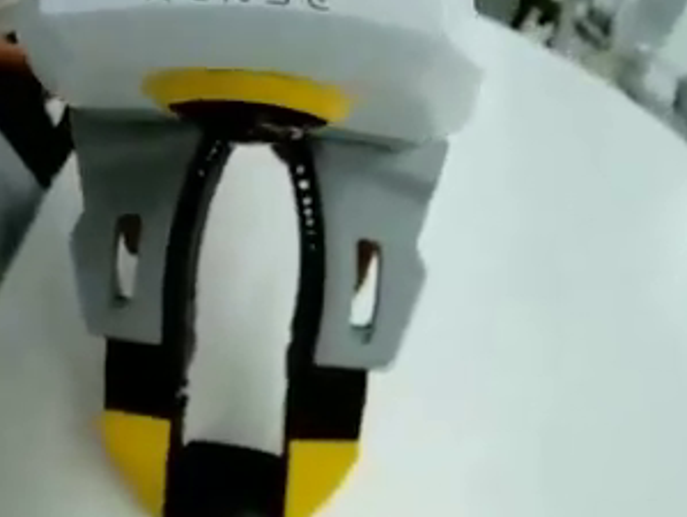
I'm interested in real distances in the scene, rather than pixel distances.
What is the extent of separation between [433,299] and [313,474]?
0.406 ft

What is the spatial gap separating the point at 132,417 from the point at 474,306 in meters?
0.178

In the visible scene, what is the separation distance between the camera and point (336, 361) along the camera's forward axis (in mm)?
131

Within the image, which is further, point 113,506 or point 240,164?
point 240,164

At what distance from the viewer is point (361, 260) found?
13.1cm

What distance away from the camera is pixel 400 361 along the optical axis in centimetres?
21.3

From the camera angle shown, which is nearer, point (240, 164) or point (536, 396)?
point (536, 396)

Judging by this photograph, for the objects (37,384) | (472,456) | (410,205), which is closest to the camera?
(410,205)

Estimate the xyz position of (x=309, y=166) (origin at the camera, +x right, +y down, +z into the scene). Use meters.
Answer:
(-0.008, -0.023, 0.120)

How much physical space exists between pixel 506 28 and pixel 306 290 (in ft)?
1.978

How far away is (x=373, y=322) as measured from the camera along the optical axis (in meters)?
0.133

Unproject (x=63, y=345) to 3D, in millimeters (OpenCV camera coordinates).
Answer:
(-111, 32, 169)

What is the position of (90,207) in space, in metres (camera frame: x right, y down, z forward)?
(-0.064, -0.016, 0.115)

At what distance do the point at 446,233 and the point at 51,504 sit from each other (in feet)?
0.775

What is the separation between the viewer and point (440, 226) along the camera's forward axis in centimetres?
27.5

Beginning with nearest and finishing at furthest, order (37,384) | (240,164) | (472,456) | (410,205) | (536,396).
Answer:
(410,205), (37,384), (472,456), (536,396), (240,164)

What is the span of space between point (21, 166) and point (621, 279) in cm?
38.6

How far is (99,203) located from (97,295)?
26 millimetres

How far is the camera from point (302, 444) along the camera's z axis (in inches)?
5.31

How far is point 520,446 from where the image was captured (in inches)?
8.17

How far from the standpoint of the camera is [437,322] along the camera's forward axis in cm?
23.3

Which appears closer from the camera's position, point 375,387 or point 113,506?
point 113,506

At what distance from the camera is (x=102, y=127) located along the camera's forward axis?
4.25 inches
